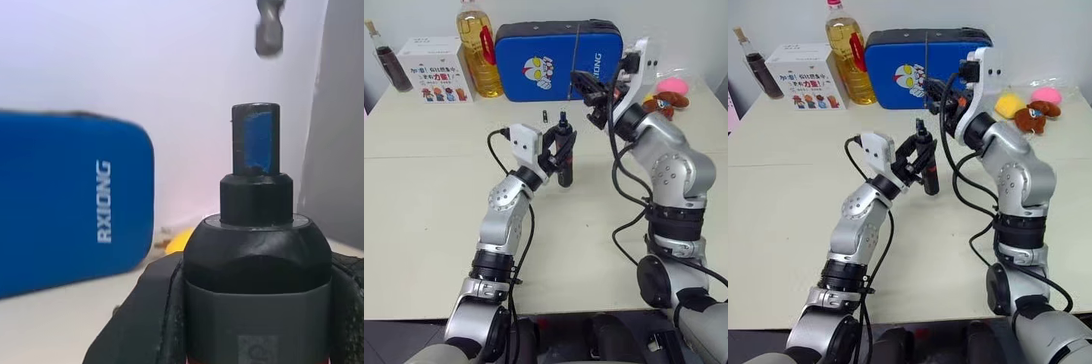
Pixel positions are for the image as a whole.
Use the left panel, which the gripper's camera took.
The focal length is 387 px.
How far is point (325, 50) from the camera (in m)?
0.830
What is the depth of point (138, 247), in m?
0.509
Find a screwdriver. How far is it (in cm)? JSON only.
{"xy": [257, 314], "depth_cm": 7.4}
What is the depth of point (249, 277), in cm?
7.3
